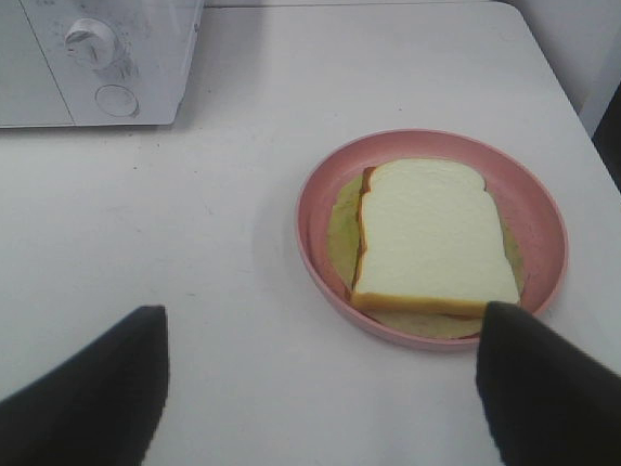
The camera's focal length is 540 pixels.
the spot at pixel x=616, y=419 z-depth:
0.07 m
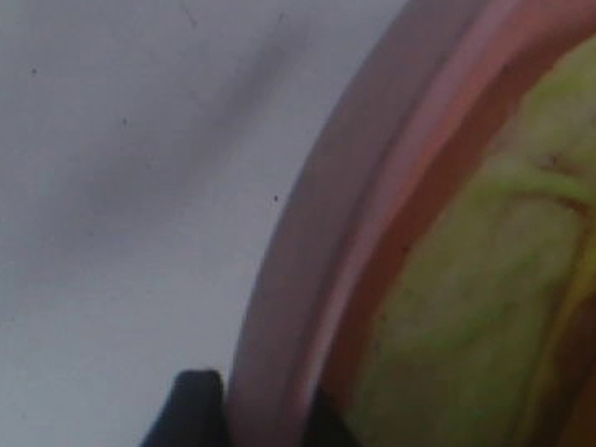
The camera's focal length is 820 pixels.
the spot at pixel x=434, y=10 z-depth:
0.09 m
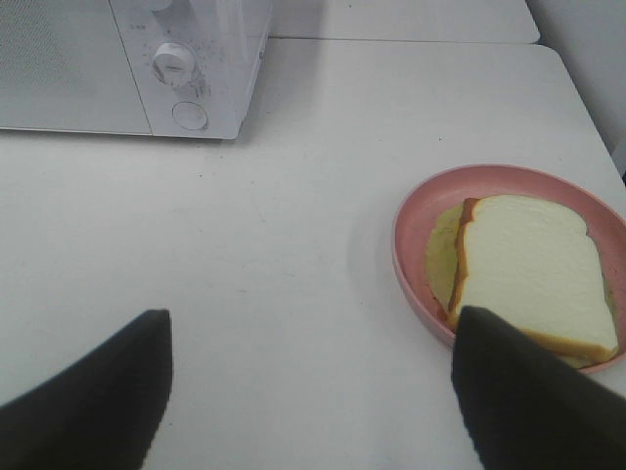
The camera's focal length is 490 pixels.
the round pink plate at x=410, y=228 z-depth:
0.44 m
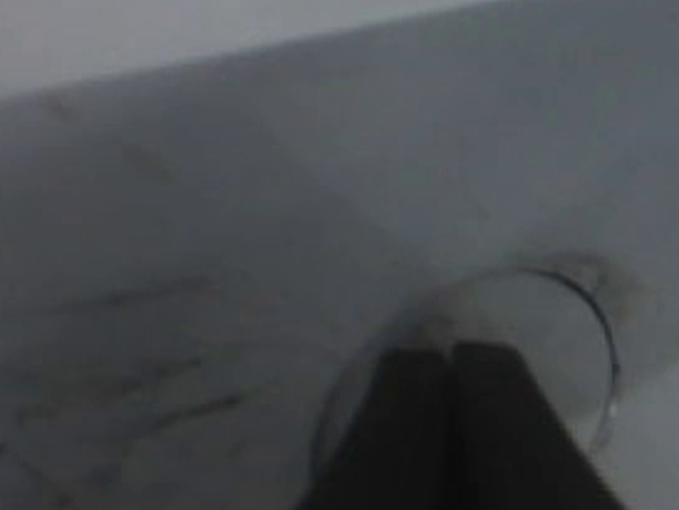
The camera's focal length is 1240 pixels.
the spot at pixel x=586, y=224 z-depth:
0.12 m
